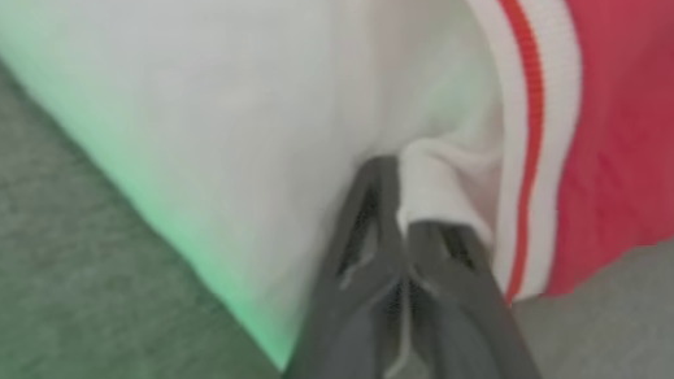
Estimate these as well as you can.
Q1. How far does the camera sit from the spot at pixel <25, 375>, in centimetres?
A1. 9.1 centimetres

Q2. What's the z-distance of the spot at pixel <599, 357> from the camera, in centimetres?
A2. 15.6 centimetres

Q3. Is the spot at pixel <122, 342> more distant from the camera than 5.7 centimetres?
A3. yes

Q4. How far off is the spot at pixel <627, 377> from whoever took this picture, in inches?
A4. 6.4 inches

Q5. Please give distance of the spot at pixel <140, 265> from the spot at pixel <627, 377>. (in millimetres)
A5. 125 millimetres

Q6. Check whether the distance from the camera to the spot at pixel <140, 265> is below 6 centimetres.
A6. no

